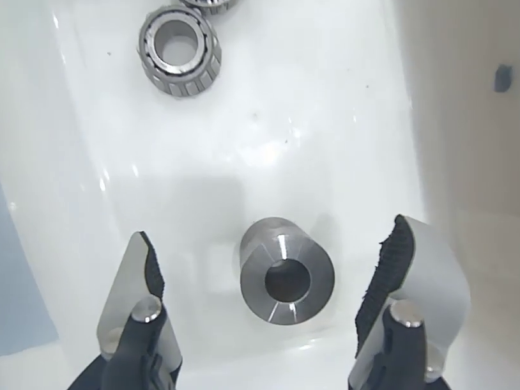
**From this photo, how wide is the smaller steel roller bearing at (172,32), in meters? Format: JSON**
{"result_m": 0.035}

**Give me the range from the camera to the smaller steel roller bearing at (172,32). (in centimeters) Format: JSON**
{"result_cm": 13.5}

